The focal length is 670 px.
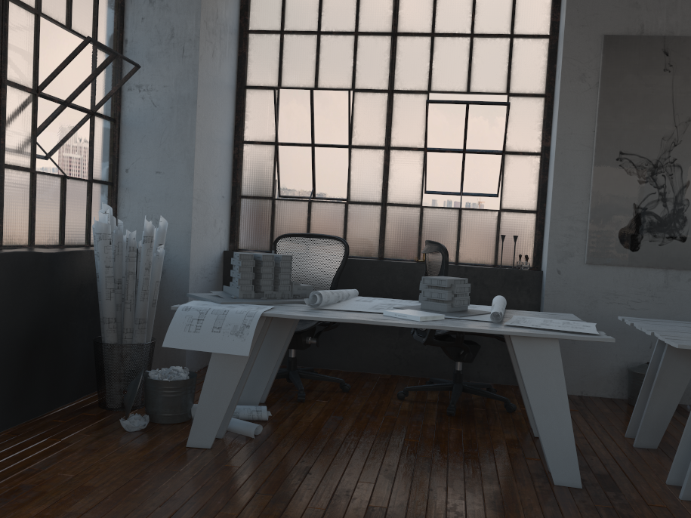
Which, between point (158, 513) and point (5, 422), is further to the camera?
point (5, 422)

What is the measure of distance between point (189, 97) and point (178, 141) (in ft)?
1.06

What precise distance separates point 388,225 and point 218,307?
8.04 ft

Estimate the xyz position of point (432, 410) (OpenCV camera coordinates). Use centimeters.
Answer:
(55, 97, 424)

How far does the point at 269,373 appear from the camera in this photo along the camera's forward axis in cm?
401

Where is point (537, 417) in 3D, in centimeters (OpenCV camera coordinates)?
(88, 72, 302)

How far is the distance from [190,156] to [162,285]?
3.10 ft

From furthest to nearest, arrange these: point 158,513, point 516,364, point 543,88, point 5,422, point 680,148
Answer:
point 543,88, point 680,148, point 516,364, point 5,422, point 158,513

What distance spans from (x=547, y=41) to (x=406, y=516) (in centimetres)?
396

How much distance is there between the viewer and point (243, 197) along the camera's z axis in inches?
220

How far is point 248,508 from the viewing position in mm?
2591

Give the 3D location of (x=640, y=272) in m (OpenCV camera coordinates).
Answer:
(2.14, 0.10, 4.82)

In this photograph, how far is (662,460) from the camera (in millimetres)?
3462

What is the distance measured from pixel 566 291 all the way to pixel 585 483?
6.82 feet

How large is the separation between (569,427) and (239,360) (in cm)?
157

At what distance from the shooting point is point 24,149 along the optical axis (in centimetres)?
387

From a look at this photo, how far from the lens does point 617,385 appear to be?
15.9 ft

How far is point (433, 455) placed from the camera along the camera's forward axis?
3.34m

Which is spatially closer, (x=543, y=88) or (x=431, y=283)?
(x=431, y=283)

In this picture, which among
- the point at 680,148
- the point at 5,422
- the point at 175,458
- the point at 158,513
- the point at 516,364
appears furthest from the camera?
the point at 680,148

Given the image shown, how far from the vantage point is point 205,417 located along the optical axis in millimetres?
3266

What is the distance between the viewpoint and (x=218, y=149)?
524cm

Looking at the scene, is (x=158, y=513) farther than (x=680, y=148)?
No
